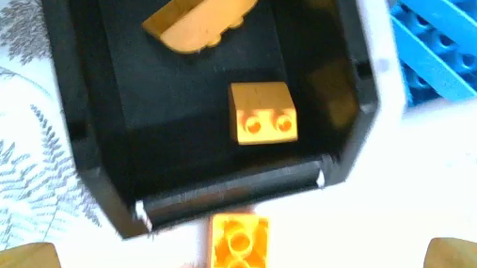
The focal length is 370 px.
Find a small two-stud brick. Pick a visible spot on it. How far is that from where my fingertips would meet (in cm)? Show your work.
Where the fingertips would meet: at (241, 256), depth ≈ 9.4 cm
Small two-stud brick: at (262, 113), depth ≈ 18.8 cm
Ahead = object depth - fingertip depth = 18.8 - 9.4 = 9.4 cm
Right of the fingertips ≈ 1.2 cm
Down from the fingertips ≈ -3.9 cm
Straight-line distance = √(ahead² + right² + down²) = √(9.4² + 1.2² + (-3.9)²) = 10.2 cm
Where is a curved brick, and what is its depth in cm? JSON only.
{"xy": [204, 7], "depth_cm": 18.0}
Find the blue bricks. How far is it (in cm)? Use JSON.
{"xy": [457, 20], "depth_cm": 16.6}
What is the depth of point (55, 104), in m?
0.20
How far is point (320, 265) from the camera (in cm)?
22.7
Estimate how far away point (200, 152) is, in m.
0.21
